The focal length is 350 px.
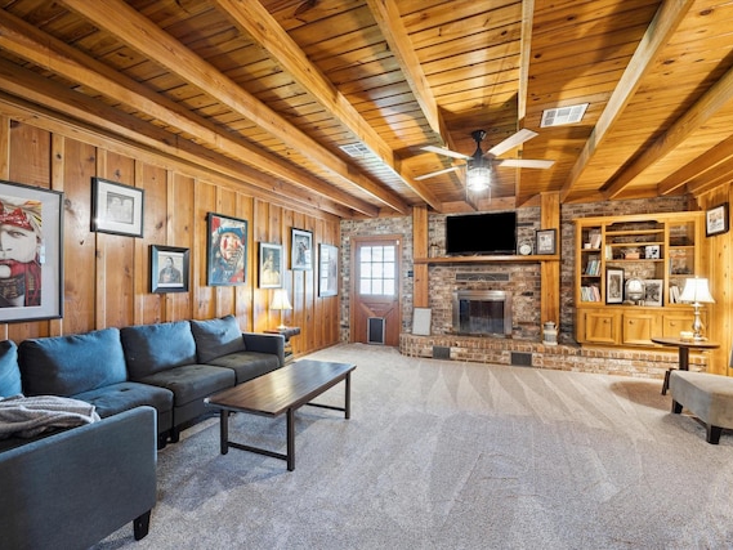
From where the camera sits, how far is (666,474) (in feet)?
7.35

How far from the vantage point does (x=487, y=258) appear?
5.68m

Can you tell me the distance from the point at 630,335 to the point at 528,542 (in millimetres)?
4142

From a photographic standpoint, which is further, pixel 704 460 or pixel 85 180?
pixel 85 180

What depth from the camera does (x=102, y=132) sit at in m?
3.00

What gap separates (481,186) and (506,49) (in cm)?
144

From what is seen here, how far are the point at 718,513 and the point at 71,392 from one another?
13.4ft

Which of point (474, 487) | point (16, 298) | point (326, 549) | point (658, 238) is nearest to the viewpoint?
point (326, 549)

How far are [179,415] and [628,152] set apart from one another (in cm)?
465

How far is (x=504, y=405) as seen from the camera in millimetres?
3522

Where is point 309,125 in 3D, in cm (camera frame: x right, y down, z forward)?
(-48, -129, 307)

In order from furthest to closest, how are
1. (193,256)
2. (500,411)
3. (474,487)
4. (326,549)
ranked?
1. (193,256)
2. (500,411)
3. (474,487)
4. (326,549)

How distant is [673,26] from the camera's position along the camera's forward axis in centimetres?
157

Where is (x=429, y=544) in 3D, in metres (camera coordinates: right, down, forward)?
(0.31, 1.31, 1.71)

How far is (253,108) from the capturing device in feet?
8.48

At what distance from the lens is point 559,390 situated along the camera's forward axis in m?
3.94

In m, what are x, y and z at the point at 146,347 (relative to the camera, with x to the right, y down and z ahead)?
(-1.90, 0.63, 3.13)

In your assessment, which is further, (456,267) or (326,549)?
(456,267)

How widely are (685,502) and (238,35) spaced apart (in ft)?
12.0

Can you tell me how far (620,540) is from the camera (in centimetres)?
169

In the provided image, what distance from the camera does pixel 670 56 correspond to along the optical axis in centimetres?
192

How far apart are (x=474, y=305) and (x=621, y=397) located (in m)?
2.54
